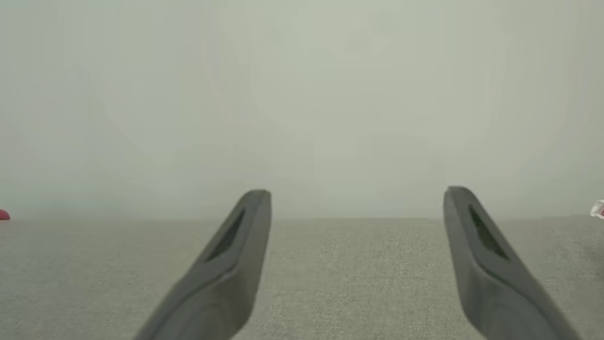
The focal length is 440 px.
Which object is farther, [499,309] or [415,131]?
[415,131]

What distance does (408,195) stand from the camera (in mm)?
566

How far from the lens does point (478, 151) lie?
20.52 inches

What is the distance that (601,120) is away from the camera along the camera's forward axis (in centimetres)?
47.0

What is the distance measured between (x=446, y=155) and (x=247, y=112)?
0.262 metres

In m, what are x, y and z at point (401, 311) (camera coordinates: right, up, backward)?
(0.069, -0.098, -0.294)

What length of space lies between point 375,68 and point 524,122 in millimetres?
192

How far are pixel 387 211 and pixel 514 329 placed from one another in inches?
20.40

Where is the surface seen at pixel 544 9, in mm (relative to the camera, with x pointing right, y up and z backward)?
(266, 179, -452)

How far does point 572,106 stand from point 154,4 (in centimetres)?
51.8

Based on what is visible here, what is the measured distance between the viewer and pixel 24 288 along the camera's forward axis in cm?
39.2

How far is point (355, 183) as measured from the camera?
58.0cm

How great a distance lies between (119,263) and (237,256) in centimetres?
35.4

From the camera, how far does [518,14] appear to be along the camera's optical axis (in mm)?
461

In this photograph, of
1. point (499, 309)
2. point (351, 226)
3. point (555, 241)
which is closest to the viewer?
point (499, 309)

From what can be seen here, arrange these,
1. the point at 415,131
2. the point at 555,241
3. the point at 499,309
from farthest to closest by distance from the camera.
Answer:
the point at 415,131
the point at 555,241
the point at 499,309

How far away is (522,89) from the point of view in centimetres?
48.4

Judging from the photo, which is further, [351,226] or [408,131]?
[408,131]

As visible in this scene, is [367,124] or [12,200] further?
[12,200]

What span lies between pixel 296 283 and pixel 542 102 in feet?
1.188

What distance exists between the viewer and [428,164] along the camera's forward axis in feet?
1.787

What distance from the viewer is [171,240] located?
44.5cm

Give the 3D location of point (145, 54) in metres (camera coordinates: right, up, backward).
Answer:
(-0.196, 0.146, -0.595)
